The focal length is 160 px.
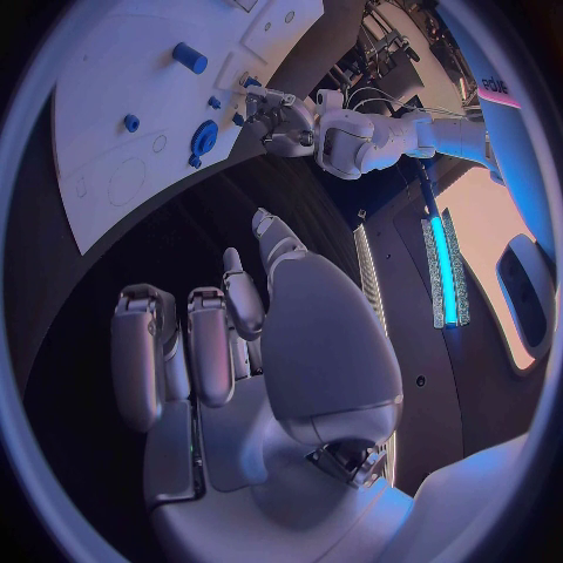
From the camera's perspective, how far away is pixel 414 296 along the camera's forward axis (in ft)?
4.230

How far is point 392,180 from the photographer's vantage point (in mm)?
2217

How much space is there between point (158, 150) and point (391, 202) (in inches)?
127.15

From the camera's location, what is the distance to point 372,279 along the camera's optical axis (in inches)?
75.95

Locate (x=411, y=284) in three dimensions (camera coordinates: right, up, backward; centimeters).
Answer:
(147.5, -2.7, -137.9)

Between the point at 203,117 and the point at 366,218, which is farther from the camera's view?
the point at 366,218

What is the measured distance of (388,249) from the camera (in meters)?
1.894

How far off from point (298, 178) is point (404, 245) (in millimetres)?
1540

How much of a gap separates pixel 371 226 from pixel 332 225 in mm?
1027

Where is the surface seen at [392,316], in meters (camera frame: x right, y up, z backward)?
(1.237, -0.299, -1.425)

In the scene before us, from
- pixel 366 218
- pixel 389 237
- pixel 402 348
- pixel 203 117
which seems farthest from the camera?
pixel 366 218

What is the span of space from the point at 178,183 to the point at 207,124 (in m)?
0.131

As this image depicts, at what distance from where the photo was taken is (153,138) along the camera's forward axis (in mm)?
140

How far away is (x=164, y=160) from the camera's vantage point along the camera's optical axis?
190 mm

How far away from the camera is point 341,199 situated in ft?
8.496

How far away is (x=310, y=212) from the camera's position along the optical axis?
1.590 meters

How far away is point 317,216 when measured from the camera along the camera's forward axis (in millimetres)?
1712

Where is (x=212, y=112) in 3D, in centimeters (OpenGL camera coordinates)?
(-11.3, 23.9, -20.5)

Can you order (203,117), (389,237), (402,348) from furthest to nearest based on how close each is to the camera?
1. (389,237)
2. (402,348)
3. (203,117)

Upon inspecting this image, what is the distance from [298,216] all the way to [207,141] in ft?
3.851

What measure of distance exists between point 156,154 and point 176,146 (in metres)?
0.040
